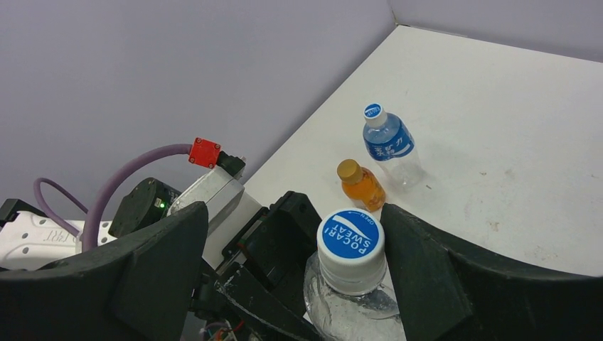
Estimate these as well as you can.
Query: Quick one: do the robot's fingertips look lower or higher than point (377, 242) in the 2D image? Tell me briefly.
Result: In the 2D image, the robot's fingertips appear higher than point (377, 242).
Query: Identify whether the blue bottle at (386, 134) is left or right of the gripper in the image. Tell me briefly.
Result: Right, that's it.
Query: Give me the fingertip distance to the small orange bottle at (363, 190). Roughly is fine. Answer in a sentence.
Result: The fingertips are 42 cm from the small orange bottle at (363, 190).
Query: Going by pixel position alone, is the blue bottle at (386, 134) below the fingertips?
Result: No.
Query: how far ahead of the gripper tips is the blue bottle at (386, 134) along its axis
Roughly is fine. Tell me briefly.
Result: About 26 cm along the axis.
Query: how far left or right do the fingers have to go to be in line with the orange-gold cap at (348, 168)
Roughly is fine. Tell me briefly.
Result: Something like 9 cm right.
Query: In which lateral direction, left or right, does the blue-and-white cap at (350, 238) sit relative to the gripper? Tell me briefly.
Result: Going by the photo, right.
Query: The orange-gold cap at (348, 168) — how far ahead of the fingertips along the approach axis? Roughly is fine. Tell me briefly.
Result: 27 cm or so.
